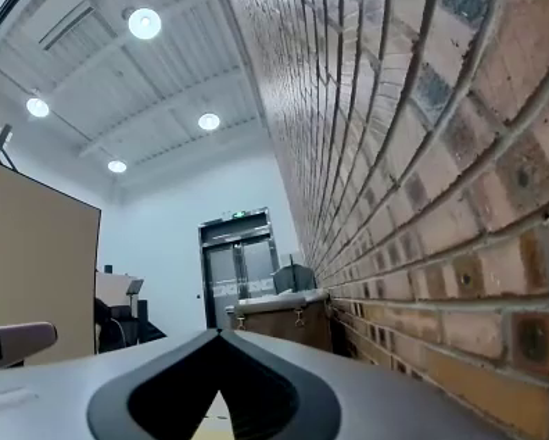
Which object, pixel <232, 164> or pixel <194, 77>, has more distance to the camera?
pixel <232, 164>

Tell me how far it is between pixel <133, 78> and pixel <92, 154>.
2.93 metres

Say how far pixel <232, 164> is from pixel <216, 310>.
3.79 metres

I want to know how far pixel <133, 78> is from the camera.
3.47 metres

From the camera's point of view, which is nearer: pixel <412, 208> or pixel <208, 195>?
pixel <412, 208>

Is pixel <92, 154> nearer than 3 metres to the camera or not?
no

